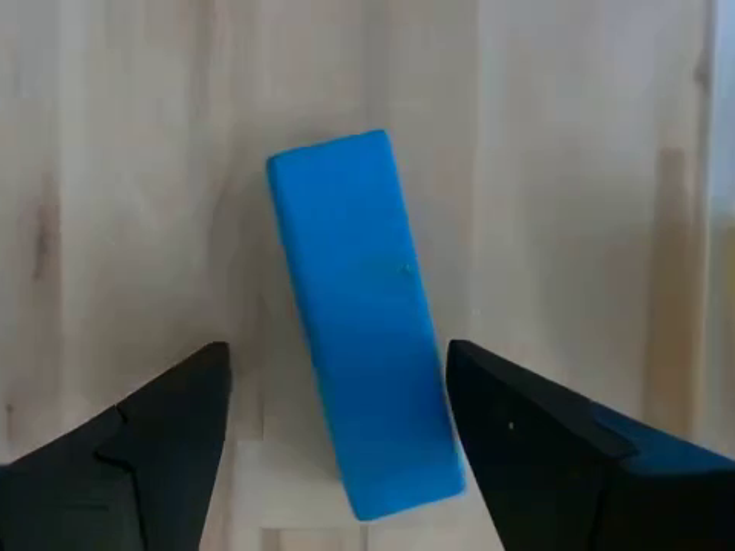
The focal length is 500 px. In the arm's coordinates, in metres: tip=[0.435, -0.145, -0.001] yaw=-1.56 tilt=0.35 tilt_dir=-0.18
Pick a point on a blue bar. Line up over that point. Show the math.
Blue bar: pixel (366, 320)
Spot straight below the gripper: (344, 361)
Gap right in the image ≈ 0.003 m
Gap up in the image ≈ 0.010 m
Image right, in the arm's axes = (cos(yaw), sin(yaw)) = (cos(-1.56), sin(-1.56)) = (0.011, -1.000)
Image up, in the arm's axes = (-sin(yaw), cos(yaw)) = (1.000, 0.011)
Move = gap right × image right + gap up × image up = 0.003 × (0.011, -1.000) + 0.010 × (1.000, 0.011) = (0.010, -0.003) m
Goal = tip + move = (0.435, -0.145) + (0.010, -0.003) = (0.445, -0.148) m
Length of the move = √(0.010² + (-0.003)²) = 0.010 m
Lined up already (within 0.02 m)? 0.010 < 0.02, so yes
